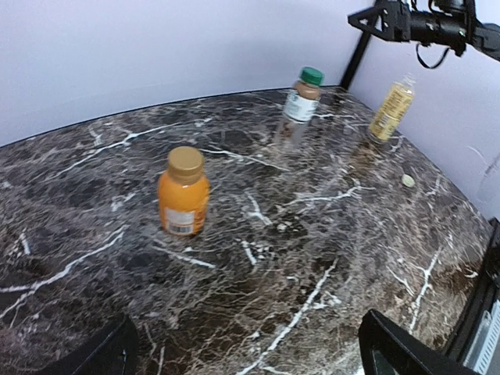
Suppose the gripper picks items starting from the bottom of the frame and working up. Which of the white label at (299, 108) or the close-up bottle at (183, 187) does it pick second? the white label
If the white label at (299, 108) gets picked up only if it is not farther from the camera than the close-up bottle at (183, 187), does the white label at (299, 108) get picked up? no
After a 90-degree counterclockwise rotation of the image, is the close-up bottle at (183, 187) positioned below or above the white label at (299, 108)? below
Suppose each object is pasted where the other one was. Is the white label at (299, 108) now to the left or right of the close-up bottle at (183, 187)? left
